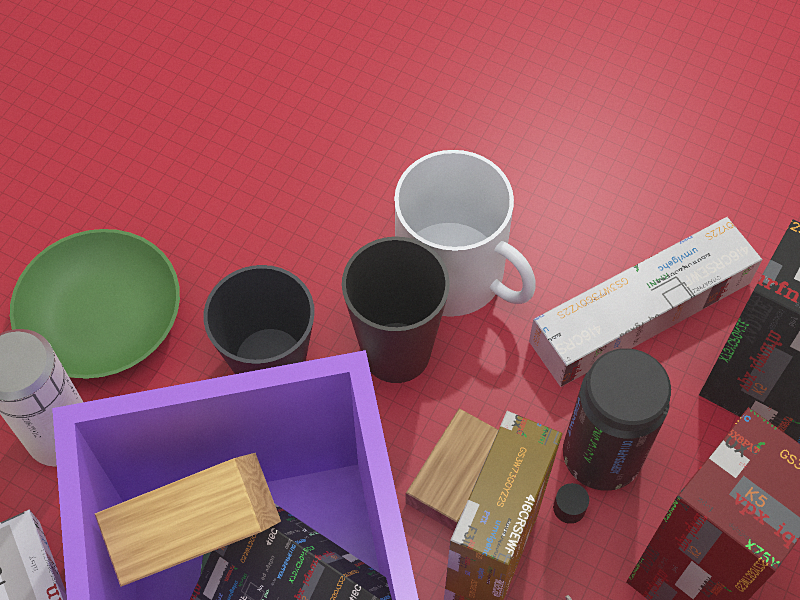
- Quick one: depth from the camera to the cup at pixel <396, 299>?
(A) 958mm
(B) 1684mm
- A
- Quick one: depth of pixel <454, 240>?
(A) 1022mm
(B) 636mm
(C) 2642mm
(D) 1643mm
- A
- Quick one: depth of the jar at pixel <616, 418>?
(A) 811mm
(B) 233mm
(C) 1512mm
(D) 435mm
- A
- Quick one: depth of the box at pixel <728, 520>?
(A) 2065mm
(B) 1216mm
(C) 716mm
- C
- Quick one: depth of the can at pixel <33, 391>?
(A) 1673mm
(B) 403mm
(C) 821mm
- C
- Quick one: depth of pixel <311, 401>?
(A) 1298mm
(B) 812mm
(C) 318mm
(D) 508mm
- B
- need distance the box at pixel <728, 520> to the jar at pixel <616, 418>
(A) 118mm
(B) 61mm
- A
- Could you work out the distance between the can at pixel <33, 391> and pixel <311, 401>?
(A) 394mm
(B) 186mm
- B
